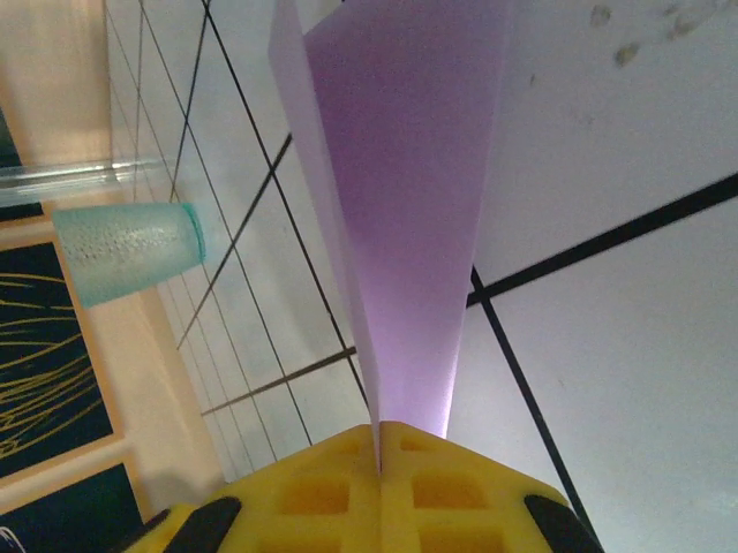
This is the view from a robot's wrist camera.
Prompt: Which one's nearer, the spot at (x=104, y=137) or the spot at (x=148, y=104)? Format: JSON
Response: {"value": "spot at (x=148, y=104)"}

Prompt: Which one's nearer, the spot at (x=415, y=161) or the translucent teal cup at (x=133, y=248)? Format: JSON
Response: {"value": "spot at (x=415, y=161)"}

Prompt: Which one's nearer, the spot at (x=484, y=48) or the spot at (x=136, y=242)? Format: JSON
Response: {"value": "spot at (x=484, y=48)"}

